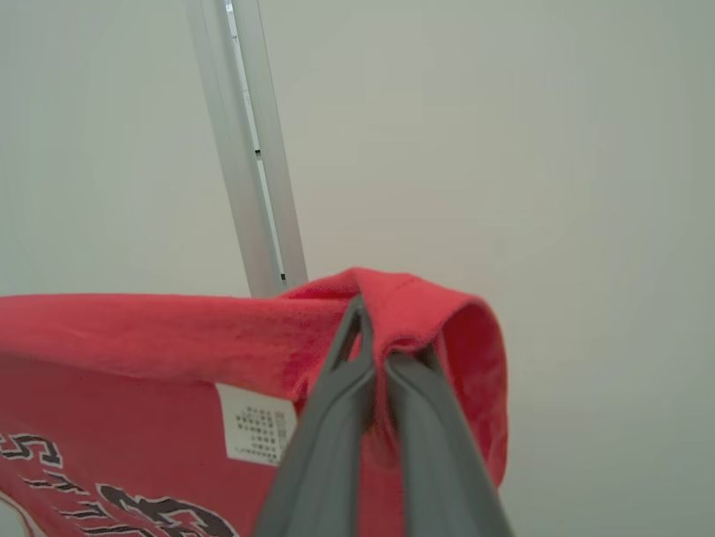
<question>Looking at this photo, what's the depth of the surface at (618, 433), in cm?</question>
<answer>46.6cm</answer>
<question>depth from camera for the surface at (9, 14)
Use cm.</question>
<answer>52.2cm</answer>
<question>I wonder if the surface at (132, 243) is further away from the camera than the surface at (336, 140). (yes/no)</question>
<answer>yes</answer>
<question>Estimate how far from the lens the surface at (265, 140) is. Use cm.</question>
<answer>48.4cm</answer>
